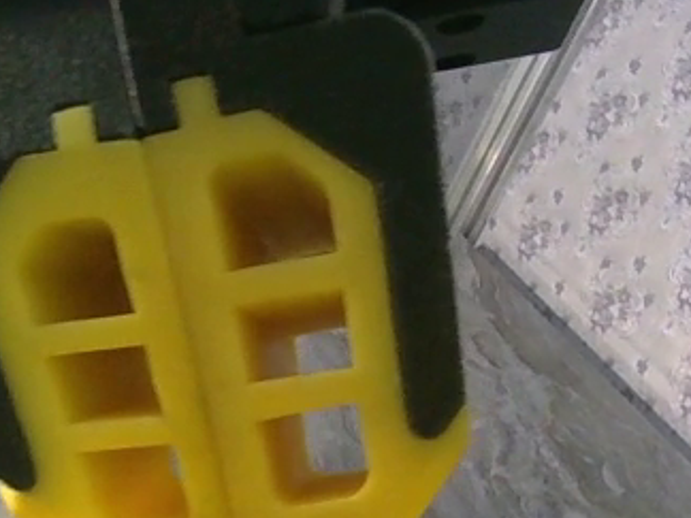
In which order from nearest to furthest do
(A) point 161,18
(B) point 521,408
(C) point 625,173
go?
(A) point 161,18, (B) point 521,408, (C) point 625,173

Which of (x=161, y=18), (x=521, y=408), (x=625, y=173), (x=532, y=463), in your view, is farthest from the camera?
(x=625, y=173)

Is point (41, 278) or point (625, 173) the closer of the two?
point (41, 278)

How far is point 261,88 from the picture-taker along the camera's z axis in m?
0.071

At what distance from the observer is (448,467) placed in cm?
8.2

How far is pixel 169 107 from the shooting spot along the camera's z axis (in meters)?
0.071

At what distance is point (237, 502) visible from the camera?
82 mm

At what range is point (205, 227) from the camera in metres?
0.074

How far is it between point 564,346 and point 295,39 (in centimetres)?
68.5

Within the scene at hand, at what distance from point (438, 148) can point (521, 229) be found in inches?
31.09

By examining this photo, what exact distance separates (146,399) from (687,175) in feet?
2.281

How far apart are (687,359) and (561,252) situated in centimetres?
16.5

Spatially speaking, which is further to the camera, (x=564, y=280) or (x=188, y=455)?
(x=564, y=280)

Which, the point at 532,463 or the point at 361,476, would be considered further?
the point at 532,463

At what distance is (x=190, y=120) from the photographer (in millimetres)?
71

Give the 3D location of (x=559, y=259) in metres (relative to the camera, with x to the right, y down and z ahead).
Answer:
(0.200, 0.002, 0.801)

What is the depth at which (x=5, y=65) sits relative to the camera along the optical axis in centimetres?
7.3

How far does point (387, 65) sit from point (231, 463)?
40mm

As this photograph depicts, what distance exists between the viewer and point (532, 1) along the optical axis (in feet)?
0.356

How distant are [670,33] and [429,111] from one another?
74.4cm

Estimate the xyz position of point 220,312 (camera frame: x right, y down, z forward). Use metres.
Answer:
(-0.012, 0.005, 0.076)

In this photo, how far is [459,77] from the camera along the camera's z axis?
2.671 feet

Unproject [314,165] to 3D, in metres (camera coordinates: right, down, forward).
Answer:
(-0.003, -0.008, 0.073)
